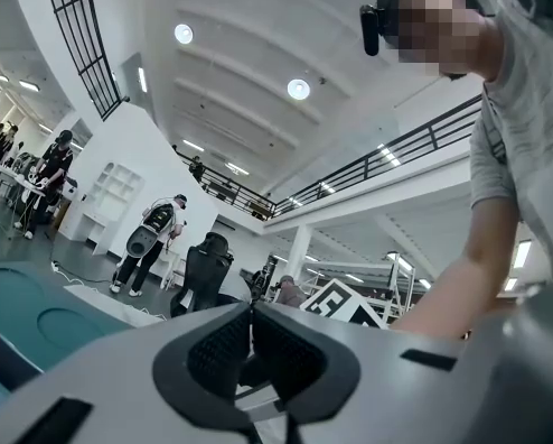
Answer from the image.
The camera sees the spot at pixel x=357, y=102 at a depth of 3.79 m.
Ranking the spot at pixel x=99, y=286 and the spot at pixel x=128, y=194 by depth, the farther comes out as the spot at pixel x=128, y=194.
Of the pair the spot at pixel x=101, y=179 and the spot at pixel x=401, y=188, the one farther out is the spot at pixel x=101, y=179.
The depth of the spot at pixel x=353, y=230 is 3.75 m.
The distance from the camera to the spot at pixel x=203, y=109 is 5.50 m.
